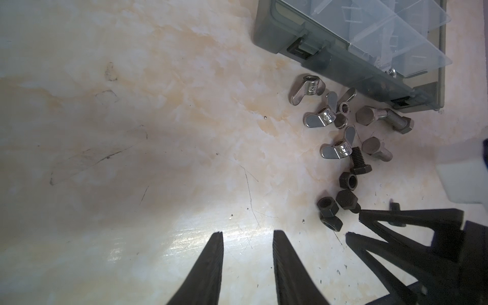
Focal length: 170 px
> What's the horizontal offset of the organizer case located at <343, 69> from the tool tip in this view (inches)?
It comes to 4.4 in to the right.
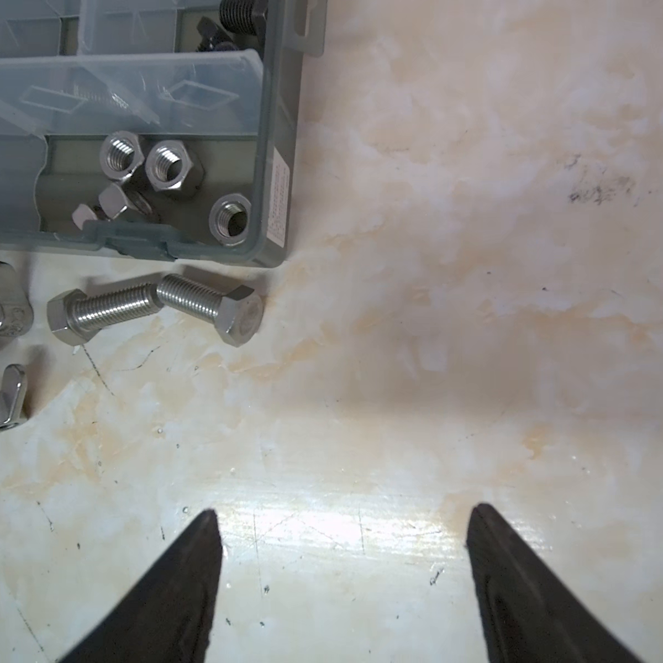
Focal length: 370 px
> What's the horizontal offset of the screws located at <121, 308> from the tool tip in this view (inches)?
It comes to 4.5 in to the left.
